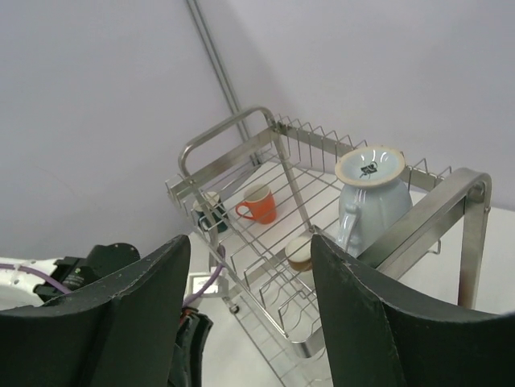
Distance-wise, which is closer to the fingertips: the rack near <227, 162> or the blue-grey mug near <370, 198>?
=> the blue-grey mug
